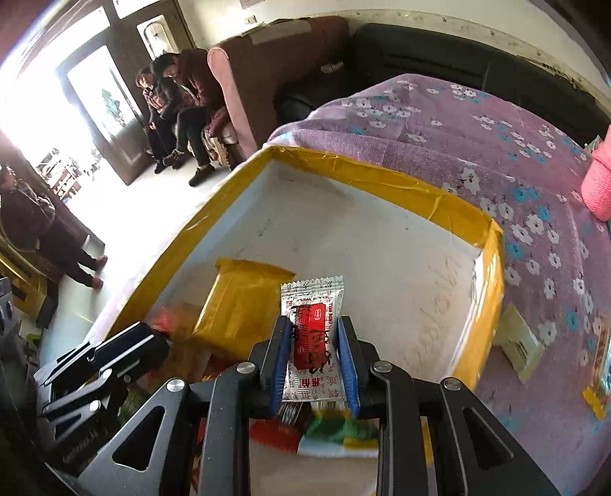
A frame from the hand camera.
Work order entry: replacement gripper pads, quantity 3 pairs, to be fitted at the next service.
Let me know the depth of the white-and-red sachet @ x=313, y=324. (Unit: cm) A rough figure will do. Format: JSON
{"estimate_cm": 12}
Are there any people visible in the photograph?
Yes, there are.
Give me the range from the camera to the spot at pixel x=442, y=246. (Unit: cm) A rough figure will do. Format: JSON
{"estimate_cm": 17}
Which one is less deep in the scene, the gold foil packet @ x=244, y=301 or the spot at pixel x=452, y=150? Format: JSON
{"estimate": "gold foil packet @ x=244, y=301"}
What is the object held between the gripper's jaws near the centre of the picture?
It is a small white and red packet.
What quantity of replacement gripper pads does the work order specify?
The work order specifies 3 pairs.
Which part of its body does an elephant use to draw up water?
An elephant uses its trunk to draw up water.
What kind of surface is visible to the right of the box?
It is a purple fabric with a floral pattern.
